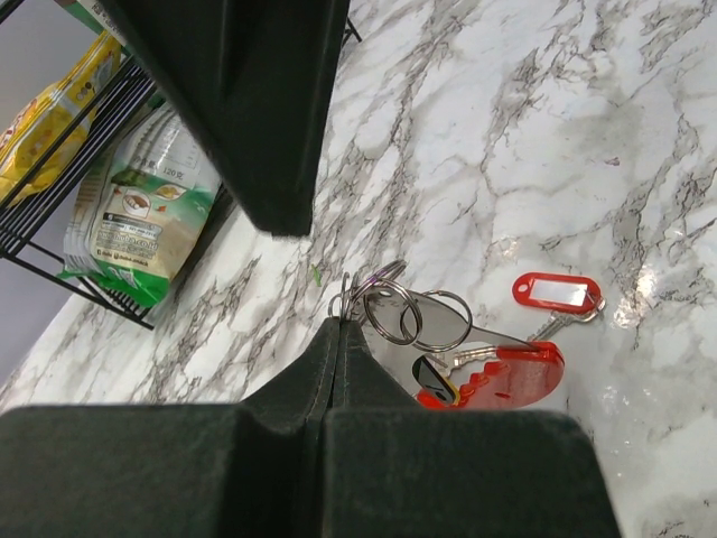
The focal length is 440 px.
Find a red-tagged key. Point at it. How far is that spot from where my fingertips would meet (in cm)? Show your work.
Where the fingertips would meet: at (342, 329), depth: about 14.9 cm
Red-tagged key: at (568, 294), depth: about 25.0 cm
Forward = object depth - fingertip depth = 25.0 - 14.9 = 10.1 cm
Right of the fingertips: about 12.5 cm
Down from the fingertips: about -0.7 cm
Straight-line distance = sqrt(forward^2 + right^2 + down^2) = sqrt(10.1^2 + 12.5^2 + (-0.7)^2) = 16.1 cm
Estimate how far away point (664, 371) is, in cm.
20.8
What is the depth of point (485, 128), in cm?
35.5
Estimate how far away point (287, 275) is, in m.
0.39
